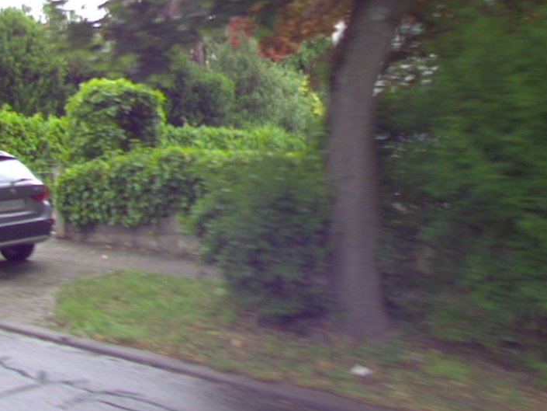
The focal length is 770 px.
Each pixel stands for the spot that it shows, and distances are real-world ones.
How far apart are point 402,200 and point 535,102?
1868mm

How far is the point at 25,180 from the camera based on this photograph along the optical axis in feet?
30.9

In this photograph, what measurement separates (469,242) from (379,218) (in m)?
0.71

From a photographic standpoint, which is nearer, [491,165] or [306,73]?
[491,165]

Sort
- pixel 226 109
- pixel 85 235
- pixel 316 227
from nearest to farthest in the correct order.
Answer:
1. pixel 316 227
2. pixel 85 235
3. pixel 226 109

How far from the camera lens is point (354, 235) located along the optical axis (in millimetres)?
6323

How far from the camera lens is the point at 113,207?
1185cm

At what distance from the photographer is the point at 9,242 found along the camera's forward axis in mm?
9206

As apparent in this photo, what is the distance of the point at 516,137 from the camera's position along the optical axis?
17.5ft

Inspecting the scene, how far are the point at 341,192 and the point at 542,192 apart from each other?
166 centimetres

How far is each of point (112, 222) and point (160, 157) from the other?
1.38 m

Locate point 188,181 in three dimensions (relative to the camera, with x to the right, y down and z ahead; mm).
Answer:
(-1219, -327, 10981)

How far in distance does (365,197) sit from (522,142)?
142cm

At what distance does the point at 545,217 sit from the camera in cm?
515

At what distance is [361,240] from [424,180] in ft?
2.26

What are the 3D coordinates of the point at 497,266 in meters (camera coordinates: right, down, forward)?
(2.34, 0.60, 8.96)

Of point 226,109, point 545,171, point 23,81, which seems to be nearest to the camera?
point 545,171

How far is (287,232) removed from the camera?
6156 millimetres

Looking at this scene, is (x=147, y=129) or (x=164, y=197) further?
(x=147, y=129)

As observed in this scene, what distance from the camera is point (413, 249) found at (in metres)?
6.40

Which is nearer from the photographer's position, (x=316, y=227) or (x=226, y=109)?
(x=316, y=227)

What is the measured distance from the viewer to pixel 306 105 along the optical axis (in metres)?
29.9

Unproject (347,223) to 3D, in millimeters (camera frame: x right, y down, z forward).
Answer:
(556, 127, 6376)
